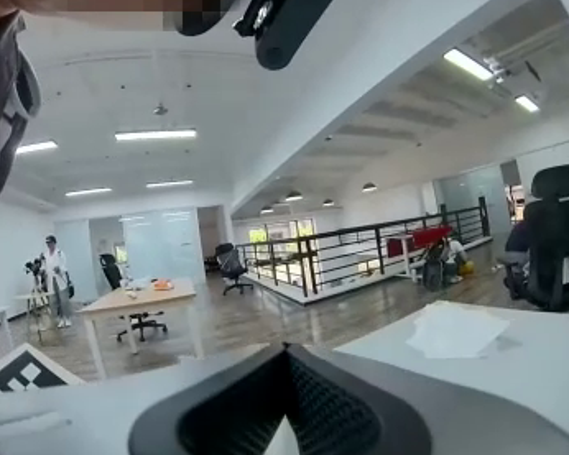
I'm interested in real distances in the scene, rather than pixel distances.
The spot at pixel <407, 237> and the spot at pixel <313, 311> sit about 1.9 m from each other.
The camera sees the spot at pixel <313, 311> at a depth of 3.2 m.
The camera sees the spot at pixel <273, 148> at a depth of 3.8 m.
